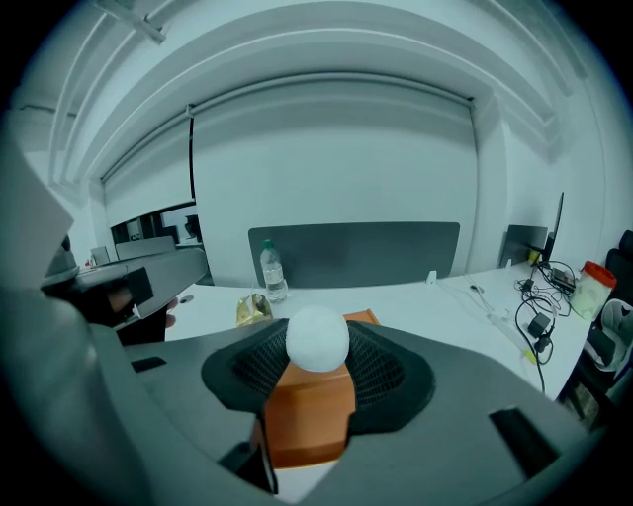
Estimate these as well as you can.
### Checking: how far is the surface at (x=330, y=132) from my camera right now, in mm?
Approximately 624 millimetres

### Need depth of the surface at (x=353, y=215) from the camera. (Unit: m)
Approximately 0.736 metres

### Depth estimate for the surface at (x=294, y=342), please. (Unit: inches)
Approximately 3.4 inches

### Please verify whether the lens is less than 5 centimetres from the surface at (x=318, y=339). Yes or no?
No

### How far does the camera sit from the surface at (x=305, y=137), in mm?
Approximately 638 millimetres

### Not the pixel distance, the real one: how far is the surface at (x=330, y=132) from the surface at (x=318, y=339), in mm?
Approximately 825 millimetres

